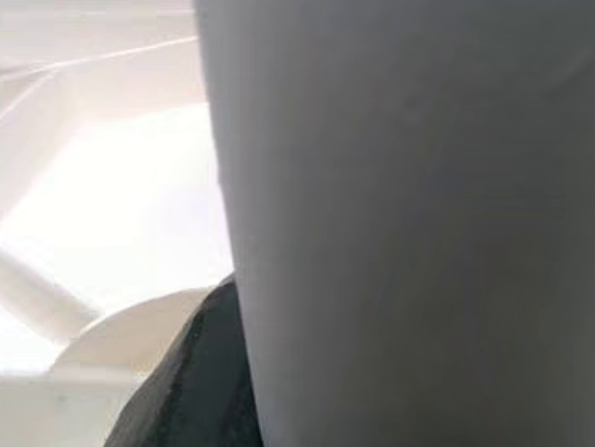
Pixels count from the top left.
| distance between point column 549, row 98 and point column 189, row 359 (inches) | 1.7 |
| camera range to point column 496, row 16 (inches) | 1.8 |
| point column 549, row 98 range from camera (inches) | 1.9 |
